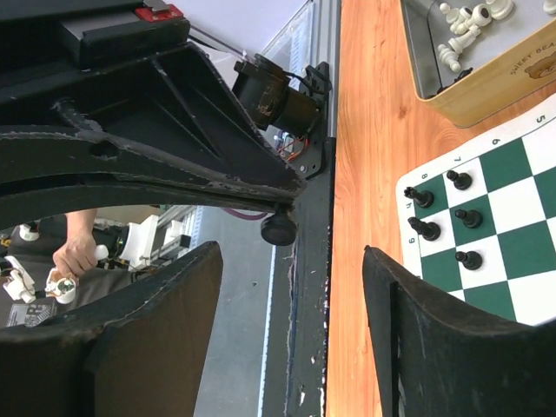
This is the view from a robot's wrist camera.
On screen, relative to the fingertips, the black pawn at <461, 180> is higher.
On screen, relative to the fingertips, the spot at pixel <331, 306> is lower.
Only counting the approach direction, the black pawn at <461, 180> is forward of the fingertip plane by 6 inches.
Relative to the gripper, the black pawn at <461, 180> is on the right.
